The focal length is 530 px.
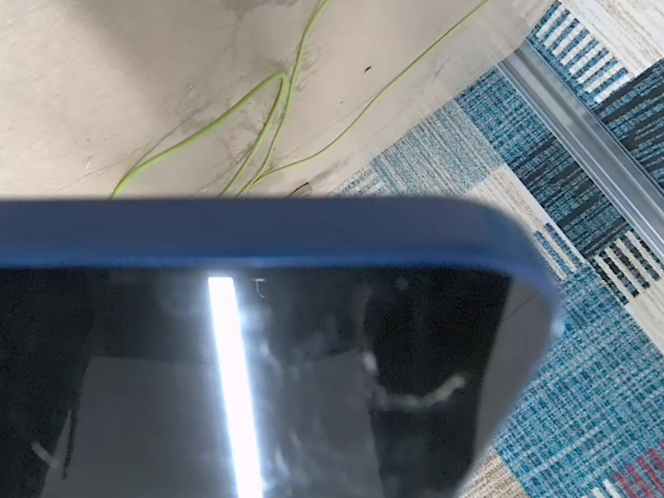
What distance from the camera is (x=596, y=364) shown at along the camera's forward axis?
2.262 ft

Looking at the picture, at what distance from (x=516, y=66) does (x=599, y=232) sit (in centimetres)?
20.9

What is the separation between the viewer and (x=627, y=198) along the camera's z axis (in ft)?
2.26

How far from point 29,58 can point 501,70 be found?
0.67 m

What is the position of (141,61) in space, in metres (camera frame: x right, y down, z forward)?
(-0.062, -0.057, 0.162)

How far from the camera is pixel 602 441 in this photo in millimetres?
683

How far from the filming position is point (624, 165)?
2.222 feet

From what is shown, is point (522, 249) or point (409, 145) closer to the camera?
point (522, 249)

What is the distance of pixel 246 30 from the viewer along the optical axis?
0.19m

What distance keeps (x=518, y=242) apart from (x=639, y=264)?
72.7 cm

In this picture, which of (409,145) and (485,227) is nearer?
(485,227)

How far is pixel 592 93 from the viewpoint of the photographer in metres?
0.66

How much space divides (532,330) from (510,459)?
69.1 cm

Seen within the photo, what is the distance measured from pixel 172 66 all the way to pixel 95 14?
48 mm

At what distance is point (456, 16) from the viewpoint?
37.8 cm

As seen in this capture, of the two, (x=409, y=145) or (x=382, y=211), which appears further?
(x=409, y=145)

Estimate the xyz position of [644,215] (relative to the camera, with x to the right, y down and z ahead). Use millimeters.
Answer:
(344, -36, 688)

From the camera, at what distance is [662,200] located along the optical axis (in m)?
0.67

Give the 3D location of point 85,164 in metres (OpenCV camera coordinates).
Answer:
(-0.095, -0.030, 0.188)

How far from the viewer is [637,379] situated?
0.69 metres

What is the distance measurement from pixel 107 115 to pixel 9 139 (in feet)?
0.12
